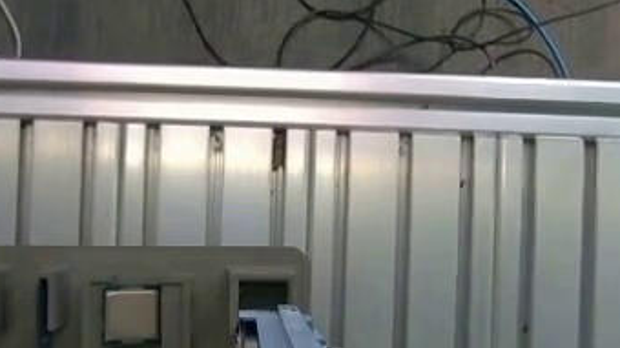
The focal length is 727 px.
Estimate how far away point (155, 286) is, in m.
0.44
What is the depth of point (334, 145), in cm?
46.1
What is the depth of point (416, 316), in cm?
46.0
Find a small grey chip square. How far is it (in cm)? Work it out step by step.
Pixel: (128, 314)
Edge pixels: (131, 288), (131, 343)
Span in pixels = 343 − 288 = 55 px
True span ≈ 3.3 cm
Distance from the camera = focal length × true span ÷ span in pixels = 727 × 3.3 ÷ 55 = 43.6 cm
